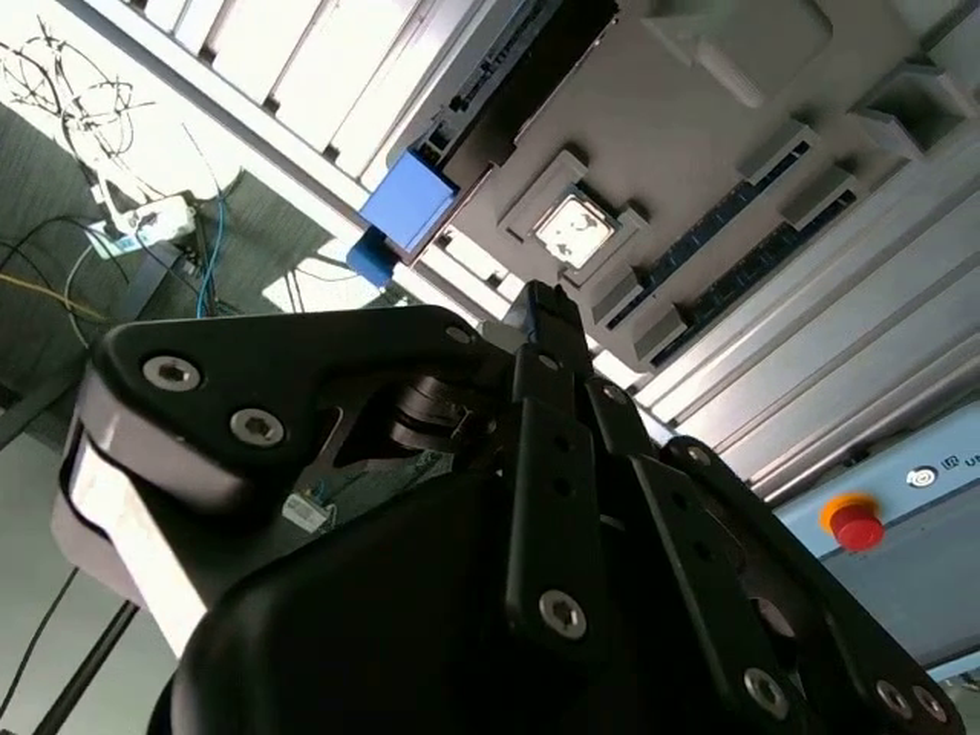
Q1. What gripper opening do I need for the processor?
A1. The real width of the processor is roughly 3 cm.

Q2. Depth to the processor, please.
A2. From where the picture was taken, the processor is about 33 cm away.

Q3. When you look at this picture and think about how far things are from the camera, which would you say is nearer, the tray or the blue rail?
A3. In the depth comparison of the tray and the blue rail, the closer one is the blue rail.

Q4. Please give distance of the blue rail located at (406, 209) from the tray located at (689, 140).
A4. As the crow flies, the blue rail to the tray is 19 cm.

